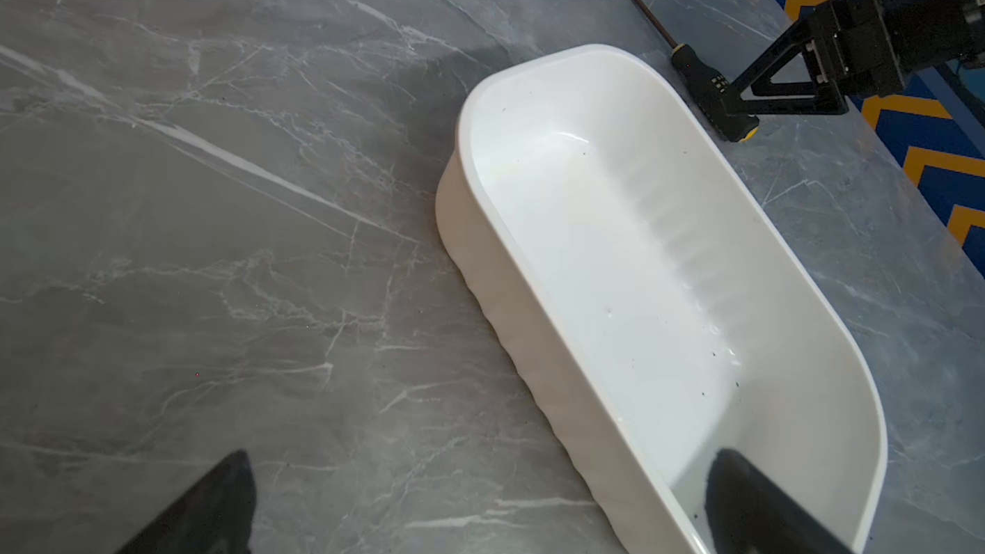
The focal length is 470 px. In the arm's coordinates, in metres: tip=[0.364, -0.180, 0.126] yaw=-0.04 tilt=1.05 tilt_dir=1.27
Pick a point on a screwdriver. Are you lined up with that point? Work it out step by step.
Screwdriver: at (703, 78)
Spot straight below the gripper: (364, 494)
Offset right in the picture ≈ 0.249 m
Offset up in the picture ≈ 0.293 m
Picture right, in the arm's axes = (cos(yaw), sin(yaw)) = (cos(-0.04), sin(-0.04)) = (0.999, -0.040)
Picture up, in the arm's axes = (-sin(yaw), cos(yaw)) = (0.040, 0.999)
Move = offset right × picture right + offset up × picture up = 0.249 × (0.999, -0.040) + 0.293 × (0.040, 0.999) = (0.260, 0.283) m
Goal = tip + move = (0.364, -0.180) + (0.260, 0.283) = (0.624, 0.103) m
Length of the move = √(0.260² + 0.283²) = 0.384 m
Lined up (within 0.02 m)? 0.384 ≥ 0.02, so no
